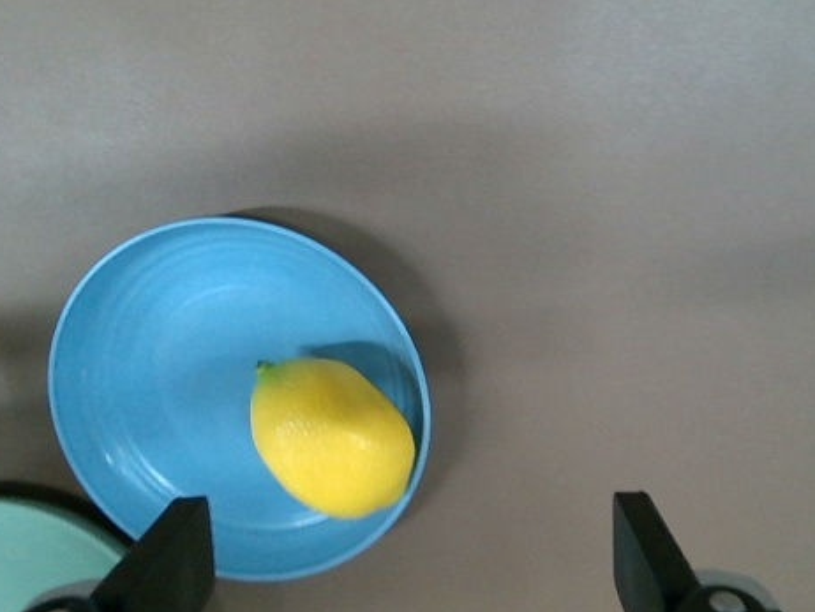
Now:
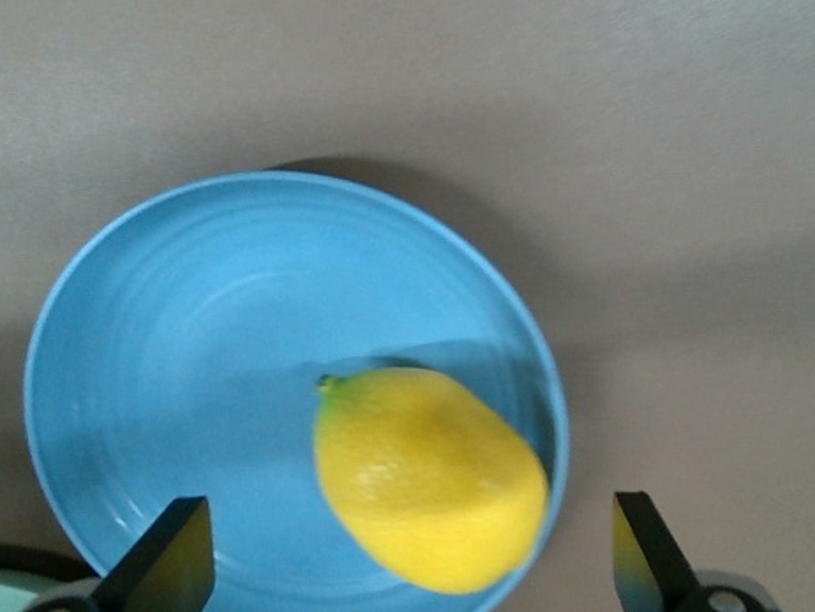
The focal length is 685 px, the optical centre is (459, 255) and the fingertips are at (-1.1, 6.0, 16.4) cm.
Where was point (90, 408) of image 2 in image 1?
[95, 380]
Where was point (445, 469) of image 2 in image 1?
[336, 428]
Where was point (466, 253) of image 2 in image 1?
[361, 281]
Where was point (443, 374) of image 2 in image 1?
[344, 363]
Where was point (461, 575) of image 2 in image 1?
[348, 504]
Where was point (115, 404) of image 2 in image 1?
[113, 378]
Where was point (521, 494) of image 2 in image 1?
[391, 447]
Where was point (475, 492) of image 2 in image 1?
[356, 445]
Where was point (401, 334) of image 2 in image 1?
[320, 335]
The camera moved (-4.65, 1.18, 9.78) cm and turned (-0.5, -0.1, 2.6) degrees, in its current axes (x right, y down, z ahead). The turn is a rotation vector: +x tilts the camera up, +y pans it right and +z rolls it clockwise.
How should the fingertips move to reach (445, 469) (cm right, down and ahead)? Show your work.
In image 1: (336, 428)
Lens distortion: small
Without the rotation = (336, 428) rotated by (0.5, 0.1, -2.6) degrees = (345, 427)
Disparity in x = 345 - 445 = -100 px
Pixels from centre = 345 - 459 = -114 px
Depth = (focal length * move right - pixels from centre * move ahead) / disparity = (685 * (-4.65) - (-114) * 9.78) / (-100) = (-3185.25 - (-1114.92)) / (-100) = -2070.33 / (-100) = 20.7 cm
Right of the camera = (x - centre x) * depth / focal length = (445 - 459) * 20.7 / 685 = -0.4 cm
Down from the camera = (y - centre y) * depth / focal length = (469 - 255) * 20.7 / 685 = 6.5 cm
Offset = (right, down, depth) - fingertips = (-0.4, 6.5, 20.7) - (-1.1, 6.0, 16.4) = (0.7, 0.5, 4.3) cm
Between the fingers? no
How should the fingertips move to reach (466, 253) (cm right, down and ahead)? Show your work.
In image 1: (361, 281)
Lens distortion: small
Without the rotation = (361, 281) rotated by (0.5, 0.1, -2.6) degrees = (363, 279)
Disparity in x = 363 - 466 = -103 px
Pixels from centre = 363 - 459 = -96 px
Depth = (focal length * move right - pixels from centre * move ahead) / disparity = (685 * (-4.65) - (-96) * 9.78) / (-103) = (-3185.25 - (-938.88)) / (-103) = -2246.37 / (-103) = 21.8 cm
Right of the camera = (x - centre x) * depth / focal length = (466 - 459) * 21.8 / 685 = 0.2 cm
Down from the camera = (y - centre y) * depth / focal length = (253 - 255) * 21.8 / 685 = -0.1 cm
Offset = (right, down, depth) - fingertips = (0.2, -0.1, 21.8) - (-1.1, 6.0, 16.4) = (1.3, -6.1, 5.4) cm
Between the fingers? no
